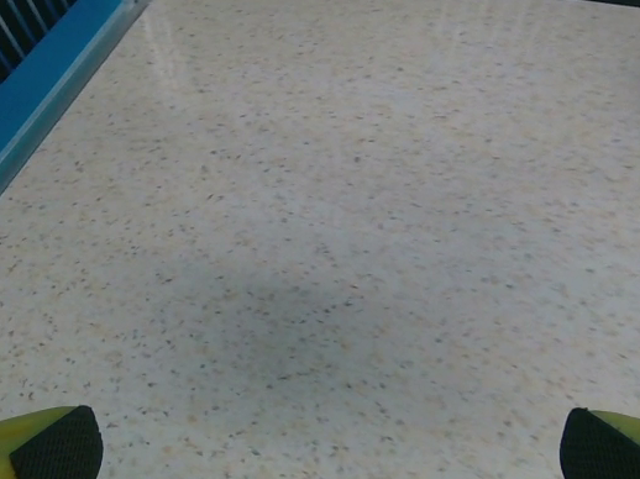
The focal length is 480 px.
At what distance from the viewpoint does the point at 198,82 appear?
0.381 m

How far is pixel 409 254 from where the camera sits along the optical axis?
0.288m

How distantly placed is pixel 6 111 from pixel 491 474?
0.418 metres

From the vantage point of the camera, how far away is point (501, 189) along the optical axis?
0.317 metres

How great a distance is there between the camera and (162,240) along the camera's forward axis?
29.5 cm

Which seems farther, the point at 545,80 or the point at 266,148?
the point at 545,80

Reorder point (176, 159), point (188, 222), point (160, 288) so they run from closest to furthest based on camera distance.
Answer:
1. point (160, 288)
2. point (188, 222)
3. point (176, 159)

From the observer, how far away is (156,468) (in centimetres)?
22.1

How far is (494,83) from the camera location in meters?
0.378

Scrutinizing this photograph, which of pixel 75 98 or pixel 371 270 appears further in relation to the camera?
pixel 75 98

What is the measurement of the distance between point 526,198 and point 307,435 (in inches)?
8.03

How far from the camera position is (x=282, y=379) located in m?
0.246

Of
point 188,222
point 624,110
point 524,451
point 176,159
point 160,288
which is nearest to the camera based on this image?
point 524,451

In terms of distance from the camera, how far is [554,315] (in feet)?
0.868

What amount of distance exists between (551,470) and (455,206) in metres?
0.159

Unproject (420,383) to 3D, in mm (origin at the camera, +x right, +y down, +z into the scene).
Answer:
(52, 74, 244)

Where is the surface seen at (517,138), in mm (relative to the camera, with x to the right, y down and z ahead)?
(140, -72, 343)

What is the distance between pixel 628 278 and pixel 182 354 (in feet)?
0.847

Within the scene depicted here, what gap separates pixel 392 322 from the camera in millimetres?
263

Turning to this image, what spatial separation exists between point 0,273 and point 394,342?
0.234 metres

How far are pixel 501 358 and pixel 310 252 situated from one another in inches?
4.80

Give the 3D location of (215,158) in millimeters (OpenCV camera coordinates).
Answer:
(-72, -56, 334)

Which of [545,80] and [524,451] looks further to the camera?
[545,80]
